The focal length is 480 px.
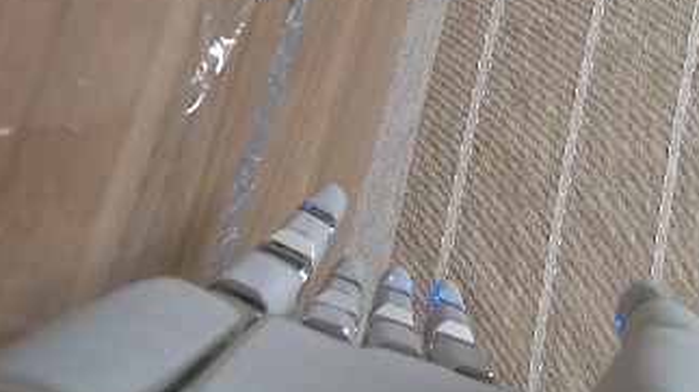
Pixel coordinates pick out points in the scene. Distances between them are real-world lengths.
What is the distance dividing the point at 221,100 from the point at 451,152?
1.027 feet

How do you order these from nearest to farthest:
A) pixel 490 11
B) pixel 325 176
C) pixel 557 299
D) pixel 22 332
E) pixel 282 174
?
pixel 22 332
pixel 282 174
pixel 325 176
pixel 557 299
pixel 490 11

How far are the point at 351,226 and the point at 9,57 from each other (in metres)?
0.373

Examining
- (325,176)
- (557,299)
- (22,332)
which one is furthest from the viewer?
(557,299)

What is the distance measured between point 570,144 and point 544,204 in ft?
0.212

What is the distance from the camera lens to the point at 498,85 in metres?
0.484

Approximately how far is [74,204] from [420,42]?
1.384 feet

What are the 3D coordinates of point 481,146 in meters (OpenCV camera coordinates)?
(0.136, -0.046, 0.474)

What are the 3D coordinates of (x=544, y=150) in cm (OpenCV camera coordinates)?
(19.9, -4.3, 46.2)

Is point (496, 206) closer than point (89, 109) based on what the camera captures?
No

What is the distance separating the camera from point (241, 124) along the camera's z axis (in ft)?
0.744

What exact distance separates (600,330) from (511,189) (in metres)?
0.152

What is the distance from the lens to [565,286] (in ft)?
1.417

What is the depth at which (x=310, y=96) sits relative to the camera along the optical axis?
0.303 m

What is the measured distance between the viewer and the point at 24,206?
13.0 centimetres

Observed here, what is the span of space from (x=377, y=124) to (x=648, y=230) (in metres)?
0.287

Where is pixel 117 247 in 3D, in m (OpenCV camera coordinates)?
(-0.070, 0.016, 0.165)

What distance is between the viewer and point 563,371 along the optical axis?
1.369 ft

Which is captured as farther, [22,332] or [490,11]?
[490,11]

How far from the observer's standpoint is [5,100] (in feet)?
0.392

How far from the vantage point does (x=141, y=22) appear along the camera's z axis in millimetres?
153

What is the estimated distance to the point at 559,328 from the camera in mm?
426

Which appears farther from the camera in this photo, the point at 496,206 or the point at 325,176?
the point at 496,206
